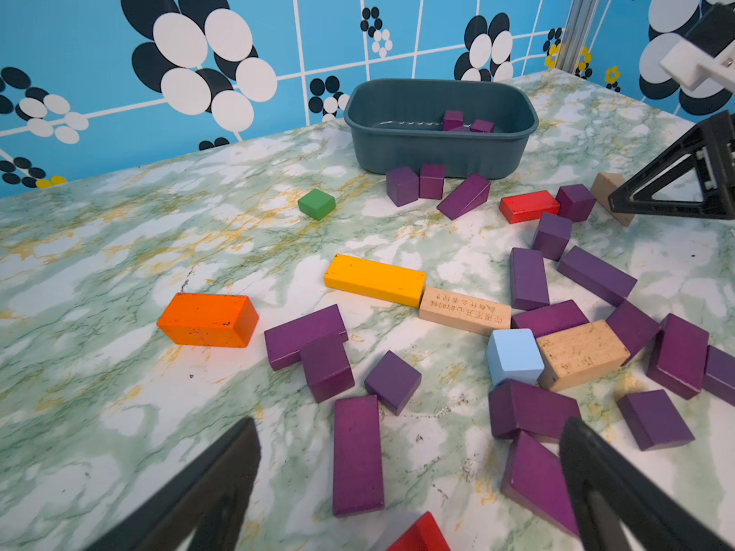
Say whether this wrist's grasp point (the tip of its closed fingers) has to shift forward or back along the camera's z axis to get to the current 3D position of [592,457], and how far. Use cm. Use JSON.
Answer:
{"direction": "back", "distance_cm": 2.2}

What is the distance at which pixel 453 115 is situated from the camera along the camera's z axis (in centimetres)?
44.5

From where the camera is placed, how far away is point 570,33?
62.8 centimetres

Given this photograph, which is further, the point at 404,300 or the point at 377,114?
the point at 377,114

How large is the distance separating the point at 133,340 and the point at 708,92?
0.898 meters

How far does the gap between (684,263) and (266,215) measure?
45.2cm

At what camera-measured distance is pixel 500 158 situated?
357 mm

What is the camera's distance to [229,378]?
25.3 centimetres

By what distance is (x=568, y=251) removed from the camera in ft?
0.933

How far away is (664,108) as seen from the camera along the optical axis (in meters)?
0.535

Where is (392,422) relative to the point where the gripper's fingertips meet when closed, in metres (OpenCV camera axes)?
(0.007, 0.050, 0.123)

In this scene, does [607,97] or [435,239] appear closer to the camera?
[435,239]

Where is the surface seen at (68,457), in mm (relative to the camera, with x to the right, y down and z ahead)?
(-190, 109, 231)

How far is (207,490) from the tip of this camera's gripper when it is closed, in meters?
0.051

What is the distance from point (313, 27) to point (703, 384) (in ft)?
1.909

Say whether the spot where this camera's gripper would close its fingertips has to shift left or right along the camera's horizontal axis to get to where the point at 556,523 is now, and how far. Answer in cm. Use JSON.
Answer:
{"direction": "right", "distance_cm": 9.5}

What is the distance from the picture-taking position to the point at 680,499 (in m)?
0.173

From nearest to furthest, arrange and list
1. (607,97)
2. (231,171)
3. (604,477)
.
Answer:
(604,477) → (231,171) → (607,97)

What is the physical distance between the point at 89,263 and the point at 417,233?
33.4 centimetres

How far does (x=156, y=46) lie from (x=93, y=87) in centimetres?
8.6

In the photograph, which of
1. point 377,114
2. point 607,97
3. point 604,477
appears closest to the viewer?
point 604,477

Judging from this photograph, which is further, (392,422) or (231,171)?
(231,171)

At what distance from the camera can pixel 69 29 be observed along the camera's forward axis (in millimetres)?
364

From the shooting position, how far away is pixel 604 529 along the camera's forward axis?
0.075 meters

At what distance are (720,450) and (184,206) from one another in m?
0.532

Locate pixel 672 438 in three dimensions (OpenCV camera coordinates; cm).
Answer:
(19.4, 9.8, 18.0)

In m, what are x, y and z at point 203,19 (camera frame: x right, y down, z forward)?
(-0.204, -0.303, 0.398)
